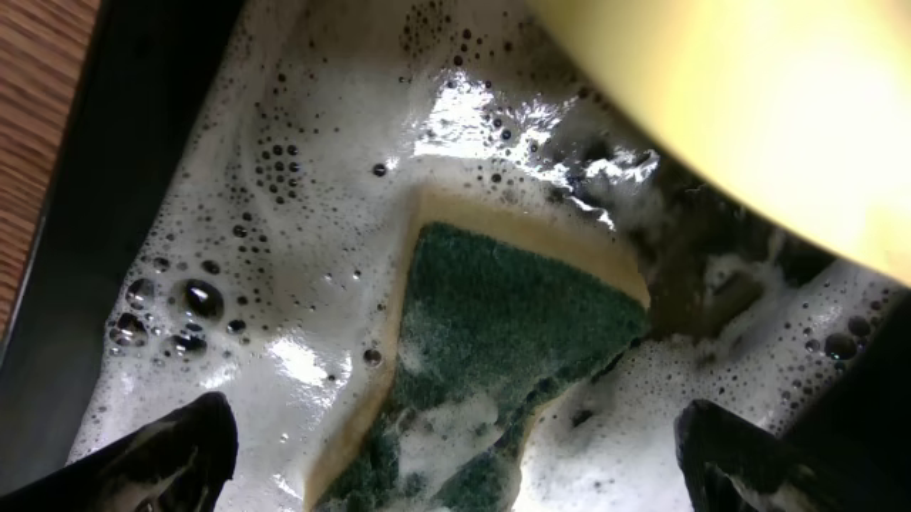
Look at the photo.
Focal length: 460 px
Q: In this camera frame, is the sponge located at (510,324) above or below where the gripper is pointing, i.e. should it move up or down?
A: Up.
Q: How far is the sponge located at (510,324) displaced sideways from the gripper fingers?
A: 12 millimeters to the right.
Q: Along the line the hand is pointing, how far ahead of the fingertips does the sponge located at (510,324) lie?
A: 9 millimeters.
